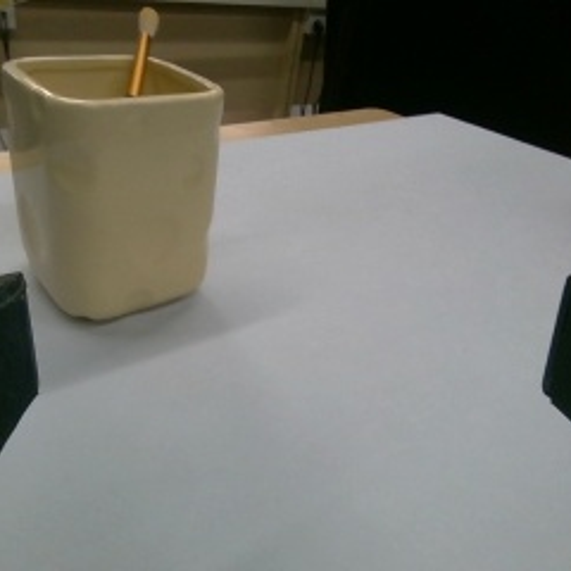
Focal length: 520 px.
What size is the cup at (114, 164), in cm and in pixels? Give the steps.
Real span ≈ 13.5 cm
Edge pixels: (111, 55), (119, 314)
Span in pixels = sqrt((119 - 111)^2 + (314 - 55)^2) = 259 px
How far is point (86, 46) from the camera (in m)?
1.52
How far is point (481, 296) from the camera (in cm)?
32.2
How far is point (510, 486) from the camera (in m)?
0.20
